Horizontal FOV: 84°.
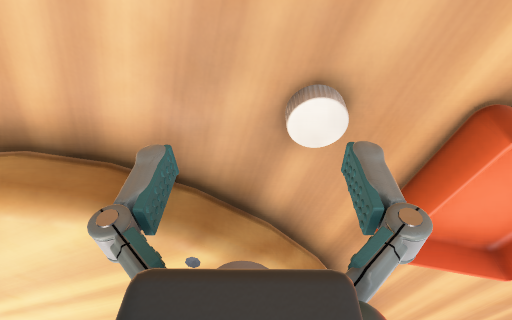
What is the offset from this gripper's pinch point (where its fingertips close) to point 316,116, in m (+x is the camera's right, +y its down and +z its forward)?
(0.027, -0.019, 0.014)

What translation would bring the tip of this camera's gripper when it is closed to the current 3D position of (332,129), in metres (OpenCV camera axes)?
(0.036, -0.013, 0.019)

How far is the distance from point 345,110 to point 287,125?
0.03m

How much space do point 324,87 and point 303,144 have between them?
0.03 m

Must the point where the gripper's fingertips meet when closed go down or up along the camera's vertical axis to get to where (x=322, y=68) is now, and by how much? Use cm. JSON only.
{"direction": "up", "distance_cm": 4.1}

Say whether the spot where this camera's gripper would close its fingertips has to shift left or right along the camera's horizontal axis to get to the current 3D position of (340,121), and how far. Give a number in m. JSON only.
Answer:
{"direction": "right", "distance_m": 0.039}

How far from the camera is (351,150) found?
0.11 metres

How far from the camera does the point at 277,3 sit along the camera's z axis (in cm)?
11.4

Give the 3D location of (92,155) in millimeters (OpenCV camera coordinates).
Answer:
(-99, -3, 173)

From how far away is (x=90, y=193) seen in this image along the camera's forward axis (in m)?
0.15

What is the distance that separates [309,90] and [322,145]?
0.096ft

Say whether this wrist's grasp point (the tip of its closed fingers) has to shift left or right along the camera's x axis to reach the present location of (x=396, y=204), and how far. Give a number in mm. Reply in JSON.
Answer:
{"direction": "right", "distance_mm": 42}

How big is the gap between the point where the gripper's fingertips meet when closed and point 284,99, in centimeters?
3.9

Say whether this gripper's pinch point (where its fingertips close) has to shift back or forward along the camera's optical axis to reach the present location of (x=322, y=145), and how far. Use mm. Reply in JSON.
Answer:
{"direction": "forward", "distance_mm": 26}

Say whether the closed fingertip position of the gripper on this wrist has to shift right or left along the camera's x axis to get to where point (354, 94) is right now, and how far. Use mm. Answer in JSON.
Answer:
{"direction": "right", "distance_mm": 48}

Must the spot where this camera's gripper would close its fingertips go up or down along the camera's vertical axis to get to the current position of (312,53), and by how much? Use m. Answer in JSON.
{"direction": "up", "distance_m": 0.046}

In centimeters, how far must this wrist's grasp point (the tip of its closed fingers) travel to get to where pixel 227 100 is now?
4.1

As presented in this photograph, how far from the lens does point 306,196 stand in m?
0.19

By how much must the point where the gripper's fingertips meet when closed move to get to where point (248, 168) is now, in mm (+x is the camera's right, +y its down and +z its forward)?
(-6, 7, 57)

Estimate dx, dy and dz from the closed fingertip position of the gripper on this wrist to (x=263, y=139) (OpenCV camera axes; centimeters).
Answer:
(0.3, -1.0, 4.1)
